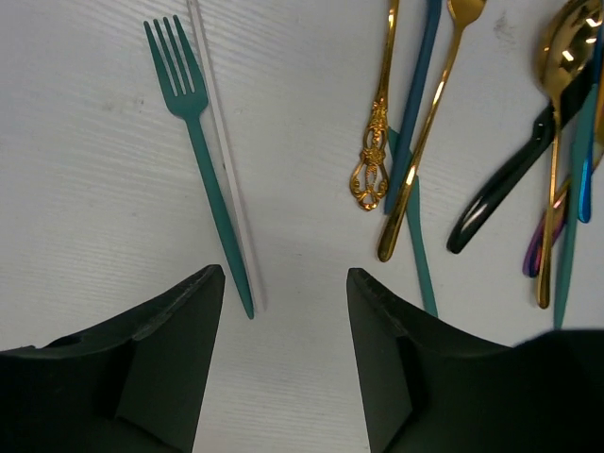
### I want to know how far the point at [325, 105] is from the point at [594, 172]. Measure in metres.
0.208

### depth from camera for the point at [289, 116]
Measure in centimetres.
21.5

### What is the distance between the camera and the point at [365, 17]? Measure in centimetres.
20.8

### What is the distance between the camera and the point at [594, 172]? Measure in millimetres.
266

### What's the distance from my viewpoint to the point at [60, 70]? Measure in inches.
7.3

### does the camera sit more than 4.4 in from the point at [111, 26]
yes

